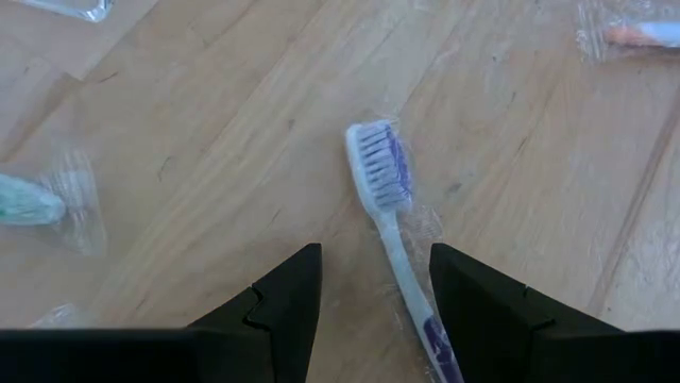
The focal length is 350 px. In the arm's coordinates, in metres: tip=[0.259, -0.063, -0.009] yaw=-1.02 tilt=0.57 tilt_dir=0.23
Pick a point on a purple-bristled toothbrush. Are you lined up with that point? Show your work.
Purple-bristled toothbrush: at (385, 196)
Where the gripper would land: (371, 255)
Error right in the image ≈ 0.003 m
Error up in the image ≈ 0.019 m
Image right, in the arm's axes = (cos(yaw), sin(yaw)) = (cos(-1.02), sin(-1.02)) = (0.523, -0.852)
Image up, in the arm's axes = (-sin(yaw), cos(yaw)) = (0.852, 0.523)
Move = error right * image right + error up * image up = 0.003 * (0.523, -0.852) + 0.019 * (0.852, 0.523) = (0.018, 0.007) m
Target = tip + move = (0.259, -0.063) + (0.018, 0.007) = (0.277, -0.056) m
Distance to move = sqrt(0.018^2 + 0.007^2) = 0.019 m
Lined up (within 0.02 m)? 0.019 < 0.02, so yes
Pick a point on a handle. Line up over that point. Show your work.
Handle: at (417, 309)
Where the gripper would land: (371, 255)
Error right in the image ≈ 0.014 m
Error up in the image ≈ -0.017 m
Image right, in the arm's axes = (cos(yaw), sin(yaw)) = (cos(-1.02), sin(-1.02)) = (0.523, -0.852)
Image up, in the arm's axes = (-sin(yaw), cos(yaw)) = (0.852, 0.523)
Move = error right * image right + error up * image up = 0.014 * (0.523, -0.852) + (-0.017) * (0.852, 0.523) = (-0.007, -0.021) m
Target = tip + move = (0.259, -0.063) + (-0.007, -0.021) = (0.252, -0.084) m
Distance to move = sqrt((-0.007)^2 + (-0.021)^2) = 0.022 m
Lined up to begin with (within 0.02 m)? 0.022 >= 0.02, so no
